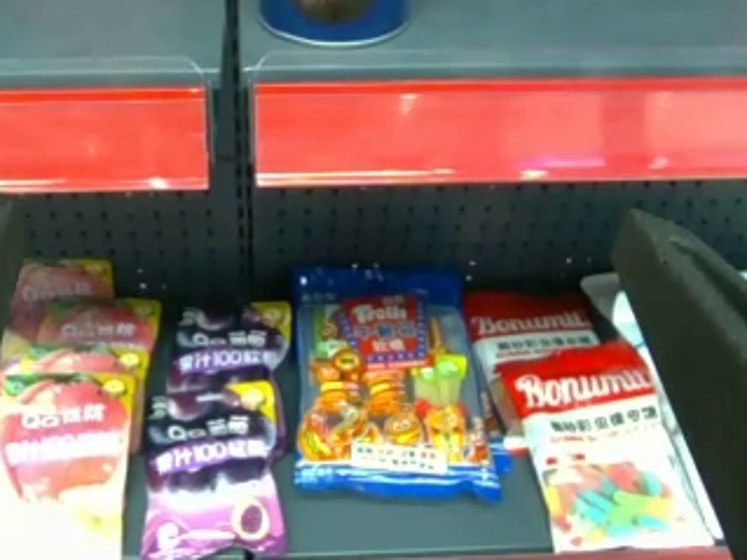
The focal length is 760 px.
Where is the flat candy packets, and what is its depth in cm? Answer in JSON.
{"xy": [387, 385], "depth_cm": 65.6}
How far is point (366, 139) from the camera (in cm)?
29.4
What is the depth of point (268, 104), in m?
0.291
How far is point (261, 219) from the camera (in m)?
0.722
